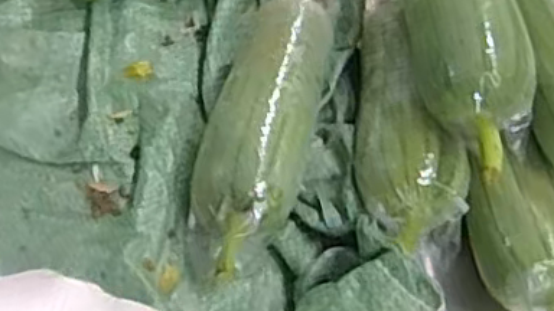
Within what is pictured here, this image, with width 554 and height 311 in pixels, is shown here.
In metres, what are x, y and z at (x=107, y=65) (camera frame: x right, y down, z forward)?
(-0.119, -0.063, 0.563)

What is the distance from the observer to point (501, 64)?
466 mm

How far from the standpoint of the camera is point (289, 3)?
0.555m

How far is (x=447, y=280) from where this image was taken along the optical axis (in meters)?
0.519

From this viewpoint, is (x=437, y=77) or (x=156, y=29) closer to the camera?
(x=437, y=77)

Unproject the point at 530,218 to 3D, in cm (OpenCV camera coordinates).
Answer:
(14.5, 3.6, 48.5)

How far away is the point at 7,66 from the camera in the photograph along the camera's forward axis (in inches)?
22.05

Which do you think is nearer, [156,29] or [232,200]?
[232,200]

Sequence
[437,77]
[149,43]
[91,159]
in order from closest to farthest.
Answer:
1. [437,77]
2. [91,159]
3. [149,43]

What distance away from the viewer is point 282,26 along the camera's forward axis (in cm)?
53.9

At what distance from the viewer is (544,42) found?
50.5 cm

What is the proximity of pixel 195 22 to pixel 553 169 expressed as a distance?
0.268 metres

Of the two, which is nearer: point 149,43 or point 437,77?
point 437,77

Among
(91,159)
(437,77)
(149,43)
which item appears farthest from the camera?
(149,43)

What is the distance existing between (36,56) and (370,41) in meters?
0.234

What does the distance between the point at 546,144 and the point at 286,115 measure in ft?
0.500

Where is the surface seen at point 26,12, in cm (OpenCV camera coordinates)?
(-18.6, -10.7, 59.2)

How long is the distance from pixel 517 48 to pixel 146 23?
26.0 cm

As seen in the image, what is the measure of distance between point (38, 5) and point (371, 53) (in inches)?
9.76

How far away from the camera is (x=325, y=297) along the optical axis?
1.521 ft

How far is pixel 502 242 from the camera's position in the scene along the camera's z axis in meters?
0.482

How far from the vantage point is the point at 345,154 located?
0.541m

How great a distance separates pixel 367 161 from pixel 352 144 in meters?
0.038
